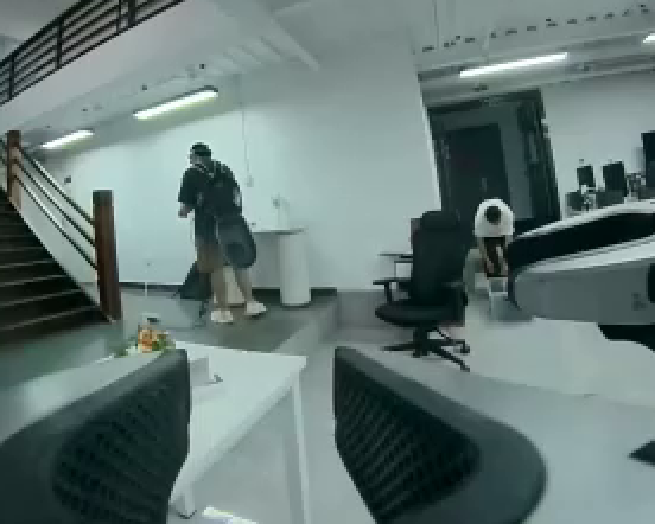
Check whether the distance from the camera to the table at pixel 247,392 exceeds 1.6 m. nope
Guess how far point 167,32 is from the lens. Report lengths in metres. approx. 2.42 m
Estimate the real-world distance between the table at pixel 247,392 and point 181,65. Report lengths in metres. approx. 3.15 m
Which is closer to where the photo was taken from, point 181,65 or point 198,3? point 198,3
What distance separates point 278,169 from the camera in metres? approx. 3.65 m
